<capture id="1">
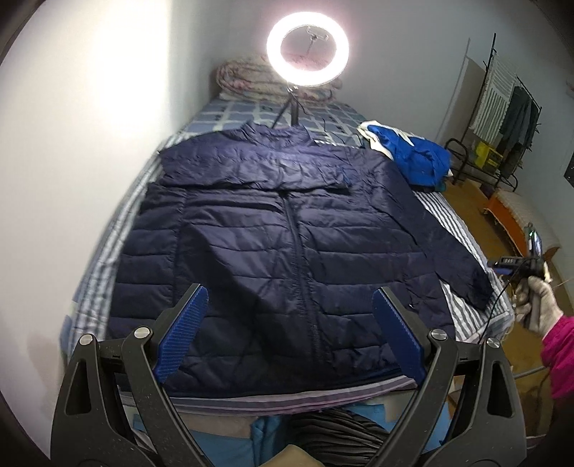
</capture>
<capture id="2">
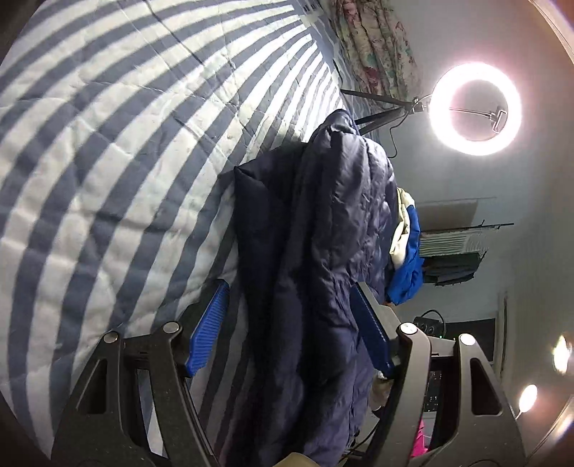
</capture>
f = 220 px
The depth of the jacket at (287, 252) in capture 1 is 34.9 centimetres.
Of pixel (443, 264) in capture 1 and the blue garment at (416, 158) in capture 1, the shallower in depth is pixel (443, 264) in capture 1.
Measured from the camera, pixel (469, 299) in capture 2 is 233.3 centimetres away.
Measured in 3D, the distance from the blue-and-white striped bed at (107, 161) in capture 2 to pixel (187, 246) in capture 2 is 5.5 centimetres.
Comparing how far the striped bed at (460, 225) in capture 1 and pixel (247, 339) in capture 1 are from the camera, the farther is the striped bed at (460, 225) in capture 1.
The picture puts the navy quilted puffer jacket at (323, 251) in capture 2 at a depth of 12.8 centimetres.
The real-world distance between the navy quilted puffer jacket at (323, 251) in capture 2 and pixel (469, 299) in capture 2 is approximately 366.3 centimetres.
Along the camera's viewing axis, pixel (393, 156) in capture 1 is 59.0 centimetres out.
